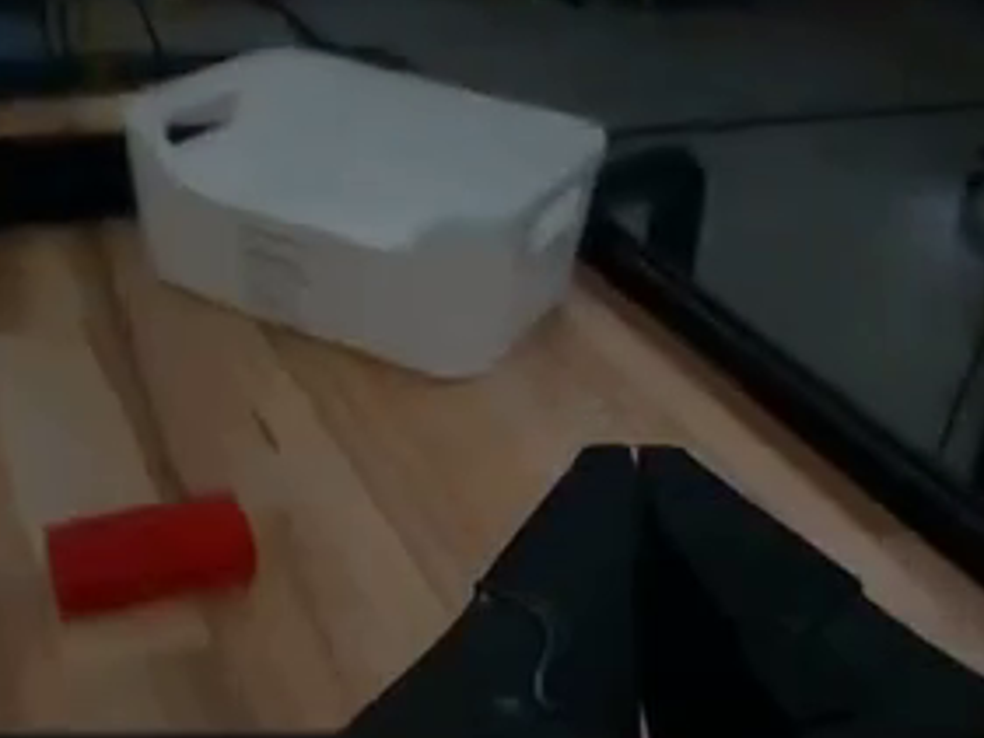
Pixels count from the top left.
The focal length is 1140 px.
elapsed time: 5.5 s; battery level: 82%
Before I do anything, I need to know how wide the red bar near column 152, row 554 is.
~2.9 centimeters.
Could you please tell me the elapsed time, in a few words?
5.5 s
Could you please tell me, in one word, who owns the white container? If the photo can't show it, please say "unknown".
Unknown
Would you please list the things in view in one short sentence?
A white container with handle holes, a red cylinder-like object, a wooden surface with a black edge, and dark gripper fingers are in view.
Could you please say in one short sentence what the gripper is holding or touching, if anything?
The gripper does not appear to be holding or touching anything.
